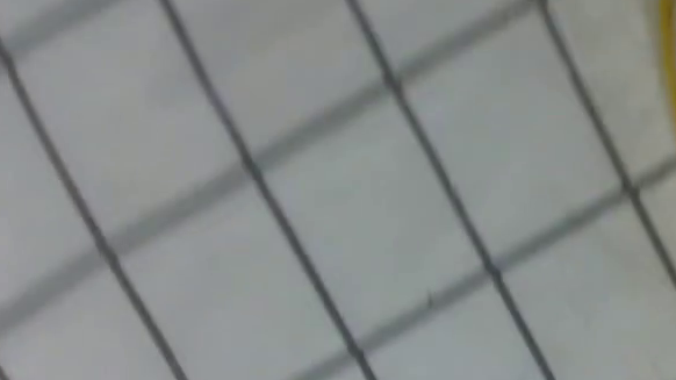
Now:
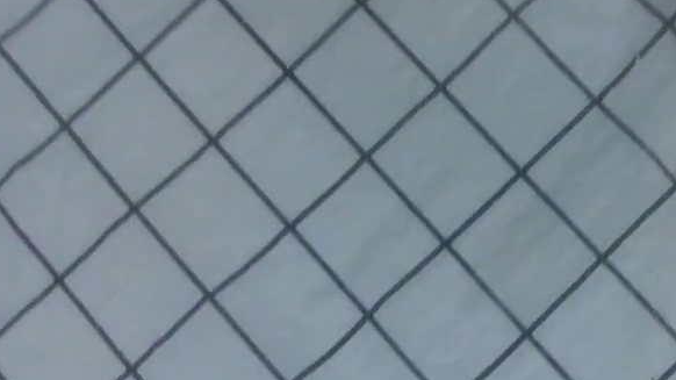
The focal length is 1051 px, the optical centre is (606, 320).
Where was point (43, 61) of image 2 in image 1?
out of view
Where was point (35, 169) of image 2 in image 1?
out of view
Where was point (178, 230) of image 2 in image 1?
out of view
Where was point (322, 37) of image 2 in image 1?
out of view
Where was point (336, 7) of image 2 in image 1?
out of view
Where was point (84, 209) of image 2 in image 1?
out of view
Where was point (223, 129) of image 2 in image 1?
out of view
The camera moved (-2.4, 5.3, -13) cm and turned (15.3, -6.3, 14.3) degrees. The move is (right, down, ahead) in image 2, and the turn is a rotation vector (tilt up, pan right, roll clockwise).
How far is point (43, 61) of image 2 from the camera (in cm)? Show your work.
Match in image 1: out of view, so can't triangulate
Estimated depth ~ 44.3 cm
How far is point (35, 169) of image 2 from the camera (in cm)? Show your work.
Match in image 1: out of view, so can't triangulate
Estimated depth ~ 43.6 cm
